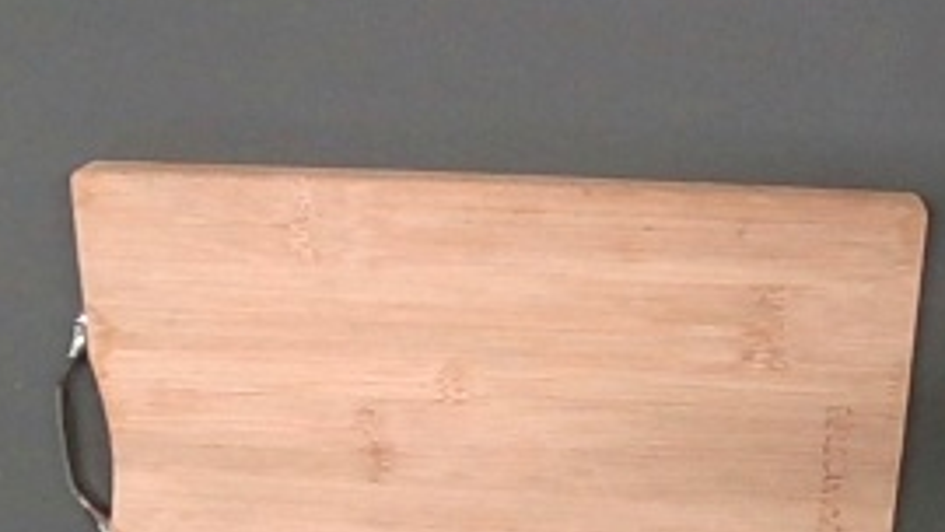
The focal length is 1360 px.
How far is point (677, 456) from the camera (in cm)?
55.2
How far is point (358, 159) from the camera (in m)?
0.53
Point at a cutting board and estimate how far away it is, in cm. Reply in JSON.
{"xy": [470, 439], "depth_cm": 55.6}
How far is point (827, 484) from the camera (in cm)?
55.1
